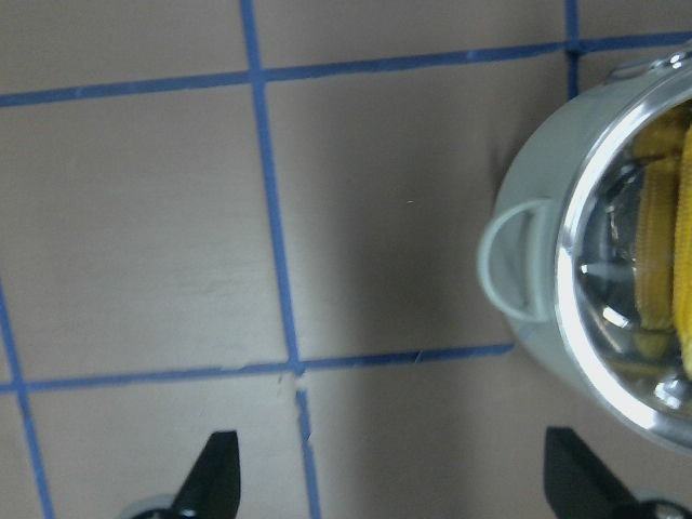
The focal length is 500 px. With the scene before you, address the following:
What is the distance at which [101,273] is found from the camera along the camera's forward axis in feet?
1.347

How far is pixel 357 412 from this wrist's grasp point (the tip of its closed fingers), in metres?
0.278

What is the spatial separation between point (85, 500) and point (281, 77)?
1.316ft

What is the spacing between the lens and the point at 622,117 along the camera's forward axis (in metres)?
0.261

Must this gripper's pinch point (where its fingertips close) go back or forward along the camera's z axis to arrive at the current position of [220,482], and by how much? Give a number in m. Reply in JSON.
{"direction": "back", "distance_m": 0.035}

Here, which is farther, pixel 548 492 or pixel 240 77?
pixel 240 77

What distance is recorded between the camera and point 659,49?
1.259 feet

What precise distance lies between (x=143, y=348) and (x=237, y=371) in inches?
3.18

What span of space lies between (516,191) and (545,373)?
0.571ft

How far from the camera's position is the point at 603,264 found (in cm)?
36.8

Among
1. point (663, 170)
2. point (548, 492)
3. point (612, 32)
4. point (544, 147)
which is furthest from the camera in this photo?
point (612, 32)

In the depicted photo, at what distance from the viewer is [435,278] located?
1.349 feet

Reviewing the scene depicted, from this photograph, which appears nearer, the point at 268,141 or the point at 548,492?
the point at 548,492

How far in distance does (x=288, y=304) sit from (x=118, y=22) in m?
0.253

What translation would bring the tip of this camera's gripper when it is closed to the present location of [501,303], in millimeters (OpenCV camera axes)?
(78, -33, 139)

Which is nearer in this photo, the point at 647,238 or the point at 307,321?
the point at 647,238

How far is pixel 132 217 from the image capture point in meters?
0.403

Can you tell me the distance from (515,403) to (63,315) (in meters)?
0.387

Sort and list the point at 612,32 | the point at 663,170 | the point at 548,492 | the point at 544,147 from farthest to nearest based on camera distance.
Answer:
the point at 612,32 > the point at 663,170 > the point at 544,147 > the point at 548,492

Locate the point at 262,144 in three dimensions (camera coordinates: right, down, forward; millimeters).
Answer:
(-68, -92, 395)

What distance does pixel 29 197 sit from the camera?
1.315 ft

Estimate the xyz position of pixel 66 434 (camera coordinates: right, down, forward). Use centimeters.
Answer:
(-24.4, 14.9, 43.2)

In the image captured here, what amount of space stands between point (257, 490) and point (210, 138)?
0.302 metres

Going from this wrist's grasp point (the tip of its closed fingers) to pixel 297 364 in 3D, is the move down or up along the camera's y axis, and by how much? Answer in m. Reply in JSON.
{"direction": "down", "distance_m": 0.030}

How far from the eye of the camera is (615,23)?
1.249ft

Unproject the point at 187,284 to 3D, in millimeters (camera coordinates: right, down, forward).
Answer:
(-132, 19, 412)

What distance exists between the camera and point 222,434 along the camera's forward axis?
0.464 feet
